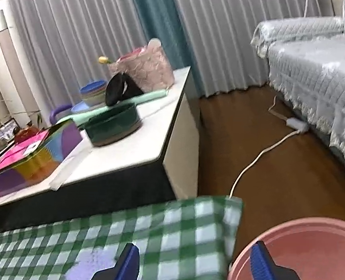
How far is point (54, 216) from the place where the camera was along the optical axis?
1.688 feet

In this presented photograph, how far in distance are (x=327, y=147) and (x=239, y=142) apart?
472 millimetres

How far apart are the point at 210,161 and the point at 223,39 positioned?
1372mm

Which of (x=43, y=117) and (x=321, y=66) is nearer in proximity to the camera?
(x=321, y=66)

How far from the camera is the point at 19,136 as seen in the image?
66.0cm

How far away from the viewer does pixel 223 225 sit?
375mm

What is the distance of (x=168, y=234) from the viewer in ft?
1.26

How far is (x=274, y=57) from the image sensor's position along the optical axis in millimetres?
1377

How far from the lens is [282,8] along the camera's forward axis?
1853mm

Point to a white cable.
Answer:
(258, 158)

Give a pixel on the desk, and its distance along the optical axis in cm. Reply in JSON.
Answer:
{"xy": [178, 246], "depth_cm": 34.9}

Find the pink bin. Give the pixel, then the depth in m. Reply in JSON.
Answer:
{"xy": [333, 246], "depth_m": 0.317}

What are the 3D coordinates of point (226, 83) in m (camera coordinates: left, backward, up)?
(-0.497, -2.236, 0.548)

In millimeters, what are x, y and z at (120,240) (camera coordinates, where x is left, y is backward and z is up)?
(97, -406, -177)

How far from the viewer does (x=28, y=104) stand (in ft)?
6.41

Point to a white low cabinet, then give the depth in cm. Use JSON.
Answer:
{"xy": [131, 158], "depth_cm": 45.4}

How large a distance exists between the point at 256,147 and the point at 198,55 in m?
1.28

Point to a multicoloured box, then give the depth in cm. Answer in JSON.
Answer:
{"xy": [34, 161], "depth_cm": 51.6}

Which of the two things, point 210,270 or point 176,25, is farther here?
point 176,25

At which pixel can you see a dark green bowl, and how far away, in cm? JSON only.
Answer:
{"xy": [112, 124], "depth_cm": 56.4}

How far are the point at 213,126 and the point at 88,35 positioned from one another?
60.35 inches

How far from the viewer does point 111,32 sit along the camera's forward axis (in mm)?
2110

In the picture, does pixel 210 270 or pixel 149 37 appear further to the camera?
pixel 149 37
